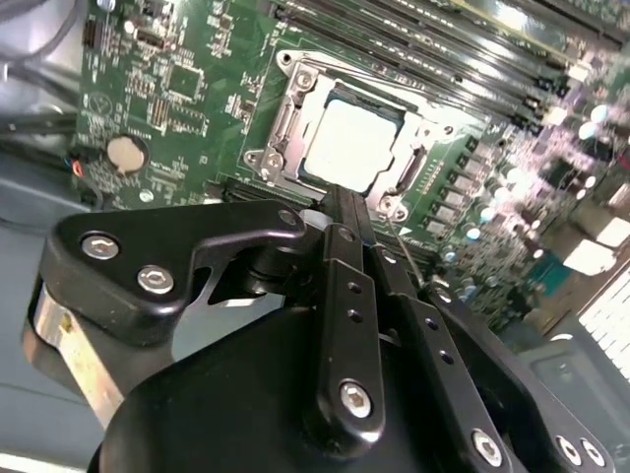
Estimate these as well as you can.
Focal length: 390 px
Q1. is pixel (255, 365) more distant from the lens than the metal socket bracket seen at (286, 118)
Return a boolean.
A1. False

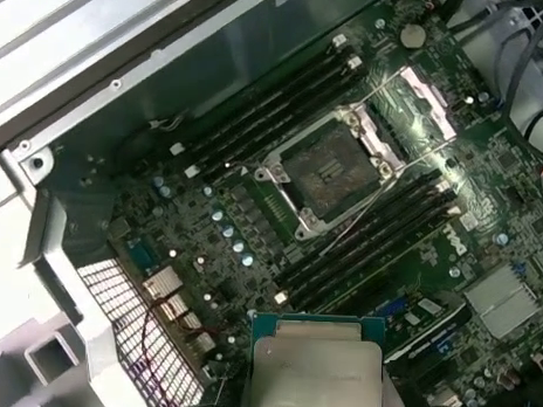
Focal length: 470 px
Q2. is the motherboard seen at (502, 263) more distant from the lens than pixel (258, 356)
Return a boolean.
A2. True

